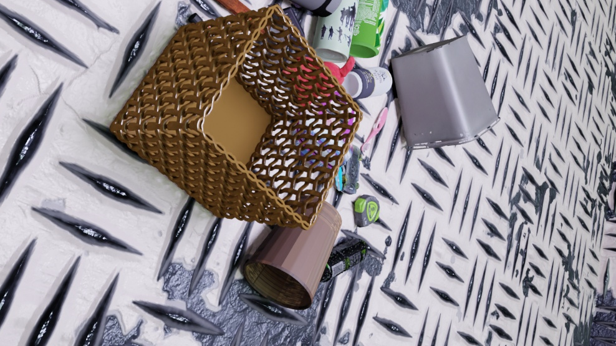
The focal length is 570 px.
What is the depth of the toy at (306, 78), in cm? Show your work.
Edge pixels: (285, 69), (354, 58)
True size ≈ 13.2 cm
Size in pixels = √((354 − 285)² + (69 − 58)²) = 70 px
Depth = focal length × true size ÷ size in pixels = 570 × 13.2 ÷ 70 = 107.5 cm
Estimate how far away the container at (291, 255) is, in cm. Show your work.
Edge pixels: (325, 201), (282, 306)
True size ≈ 20.4 cm
Size in pixels = √((325 − 282)² + (306 − 201)²) = 113 px
Depth = focal length × true size ÷ size in pixels = 570 × 20.4 ÷ 113 = 102.9 cm
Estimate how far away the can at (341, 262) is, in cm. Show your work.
Edge pixels: (322, 275), (368, 247)
True size ≈ 11.0 cm
Size in pixels = √((368 − 322)² + (275 − 247)²) = 54 px
Depth = focal length × true size ÷ size in pixels = 570 × 11.0 ÷ 54 = 116.1 cm
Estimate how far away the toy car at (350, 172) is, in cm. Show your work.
Edge pixels: (352, 145), (347, 194)
True size ≈ 10.4 cm
Size in pixels = √((352 − 347)² + (194 − 145)²) = 49 px
Depth = focal length × true size ÷ size in pixels = 570 × 10.4 ÷ 49 = 121.0 cm
